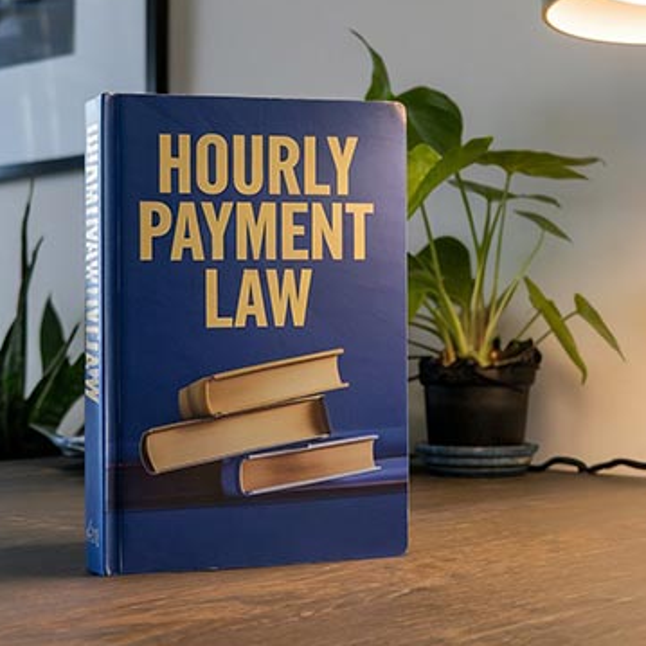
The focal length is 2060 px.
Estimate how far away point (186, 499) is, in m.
1.06
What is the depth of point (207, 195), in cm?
107.8
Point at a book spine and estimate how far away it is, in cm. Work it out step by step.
Position in the image: (96, 348)
Edges: (96, 103), (99, 571)
Size in the image = sqrt((99 - 96)^2 + (571 - 103)^2) = 468 px
Physical size: about 24.2 cm
Distance = focal length * physical size / size in the image = 2060 * 24.2 / 468 = 106.5 cm
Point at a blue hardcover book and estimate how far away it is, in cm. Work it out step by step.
Position in the image: (243, 331)
Edges: (243, 565), (247, 101)
Size in the image = sqrt((247 - 243)^2 + (565 - 101)^2) = 464 px
Physical size: about 24.3 cm
Distance = focal length * physical size / size in the image = 2060 * 24.3 / 464 = 107.9 cm
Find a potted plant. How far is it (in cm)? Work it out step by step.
Position in the image: (479, 283)
Edges: (447, 96), (501, 474)
Size in the image = sqrt((501 - 447)^2 + (474 - 96)^2) = 382 px
Physical size: about 26.8 cm
Distance = focal length * physical size / size in the image = 2060 * 26.8 / 382 = 144.5 cm
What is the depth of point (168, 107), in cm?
106.8
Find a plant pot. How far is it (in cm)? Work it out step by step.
Position in the image: (477, 418)
Edges: (459, 474), (493, 367)
Size in the image = sqrt((493 - 459)^2 + (474 - 367)^2) = 112 px
Physical size: about 7.8 cm
Distance = focal length * physical size / size in the image = 2060 * 7.8 / 112 = 143.5 cm
